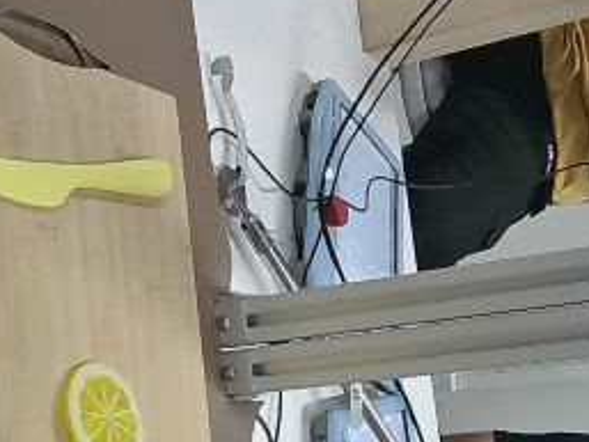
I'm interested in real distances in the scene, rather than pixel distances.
how far is it the spot at pixel (420, 241) to the spot at pixel (179, 5)
~0.805 m
Check: the spot at pixel (420, 241) nearer than 2 m to camera? Yes or no?
yes
how far away is the spot at pixel (79, 264) from the spot at pixel (264, 49)
~0.571 m
The spot at pixel (264, 101) to the spot at pixel (393, 237), how far?
~0.266 m
